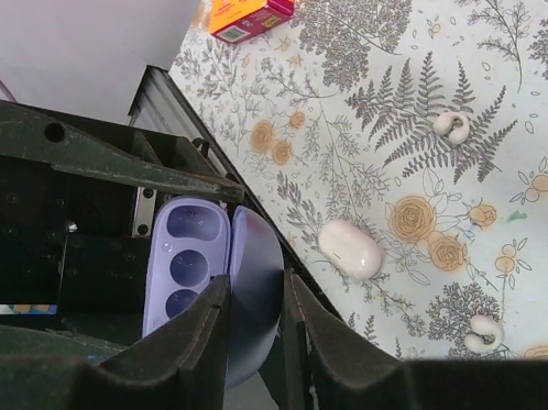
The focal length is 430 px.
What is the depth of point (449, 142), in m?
0.342
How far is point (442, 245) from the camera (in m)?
0.341
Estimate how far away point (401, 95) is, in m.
0.377
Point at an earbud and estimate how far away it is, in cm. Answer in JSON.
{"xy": [484, 325], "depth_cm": 30.3}
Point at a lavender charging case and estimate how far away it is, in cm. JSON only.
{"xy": [190, 237], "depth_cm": 15.0}
